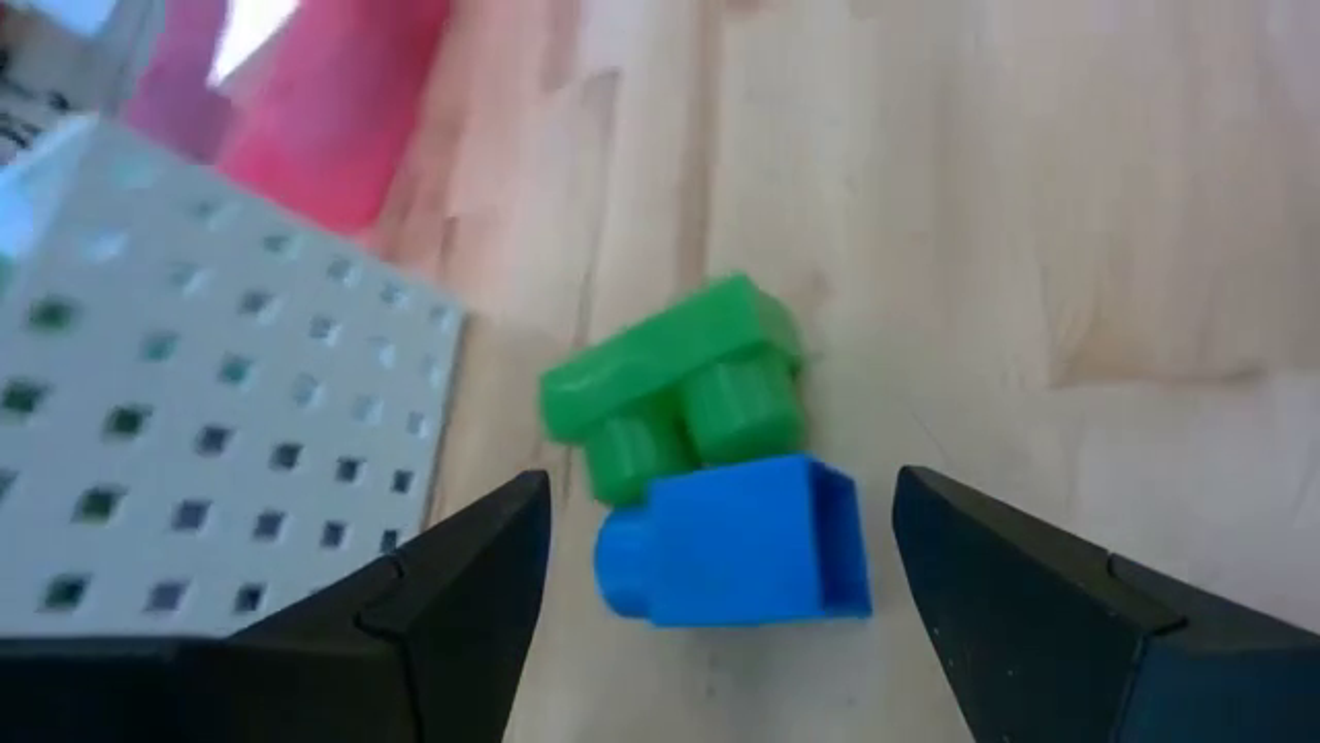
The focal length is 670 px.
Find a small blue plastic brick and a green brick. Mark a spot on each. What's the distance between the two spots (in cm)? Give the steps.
Small blue plastic brick: pixel (737, 541), depth ≈ 13.6 cm
Green brick: pixel (671, 384), depth ≈ 15.8 cm
Difference in the image plane ≈ 3.4 cm
Depth difference = 15.8 − 13.6 = 2.2 cm
Straight-line distance = √(difference in the image plane² + depth difference²) = √(3.4² + 2.2²) = 4.0 cm
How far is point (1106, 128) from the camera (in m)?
0.153
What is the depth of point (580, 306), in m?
0.226
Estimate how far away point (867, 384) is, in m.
0.164
